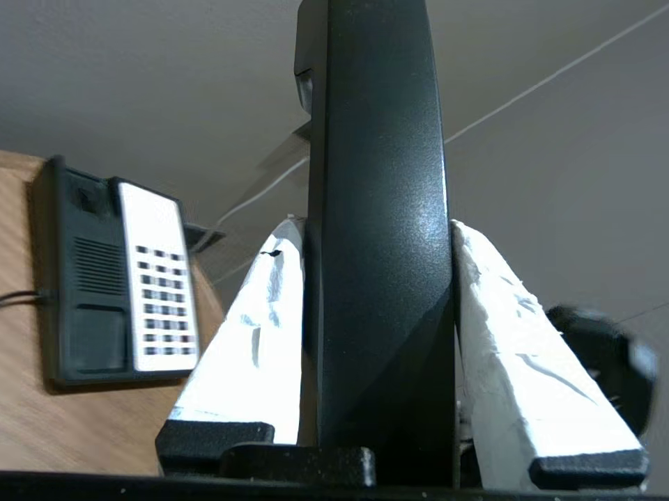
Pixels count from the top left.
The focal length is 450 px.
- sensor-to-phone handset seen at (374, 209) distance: 4.0 inches.
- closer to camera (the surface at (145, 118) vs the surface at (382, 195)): The surface at (382, 195).
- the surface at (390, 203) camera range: 4.0 inches.
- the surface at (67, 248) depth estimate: 15.6 inches.
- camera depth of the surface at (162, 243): 19.2 inches.
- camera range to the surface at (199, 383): 2.7 inches.
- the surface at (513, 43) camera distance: 29.9 inches.
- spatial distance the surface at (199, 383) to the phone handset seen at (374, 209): 2.1 inches.
